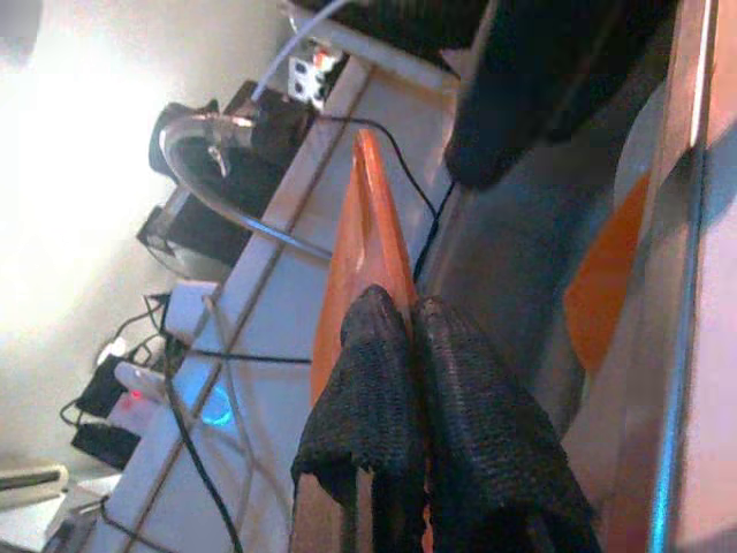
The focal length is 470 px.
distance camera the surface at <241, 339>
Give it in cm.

57.5 cm.

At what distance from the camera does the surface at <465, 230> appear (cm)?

58.3 cm.

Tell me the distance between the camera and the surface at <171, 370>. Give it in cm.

54.9 cm.

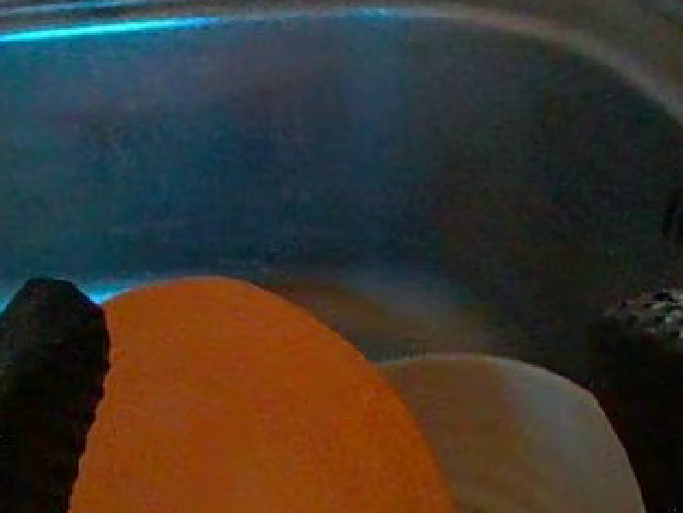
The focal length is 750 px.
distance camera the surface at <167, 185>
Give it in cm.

38.6 cm.

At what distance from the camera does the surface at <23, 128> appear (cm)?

36.5 cm.

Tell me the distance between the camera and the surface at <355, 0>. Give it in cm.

34.6 cm.

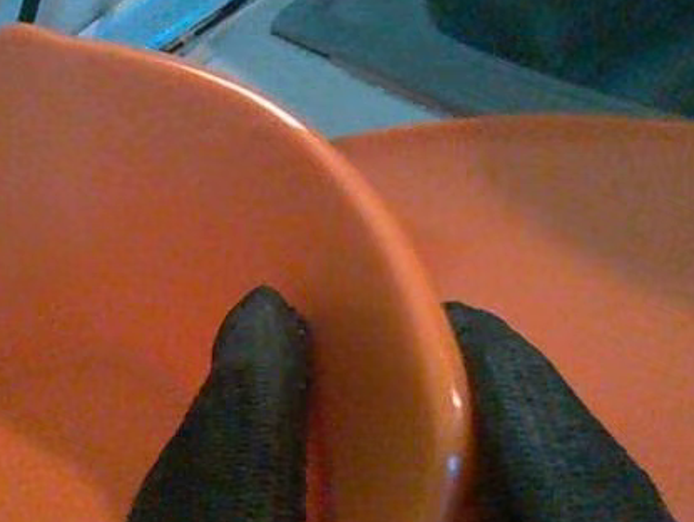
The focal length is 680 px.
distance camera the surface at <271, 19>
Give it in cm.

36.3 cm.

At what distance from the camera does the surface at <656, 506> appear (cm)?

6.3 cm.

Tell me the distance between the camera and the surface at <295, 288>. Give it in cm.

9.9 cm.

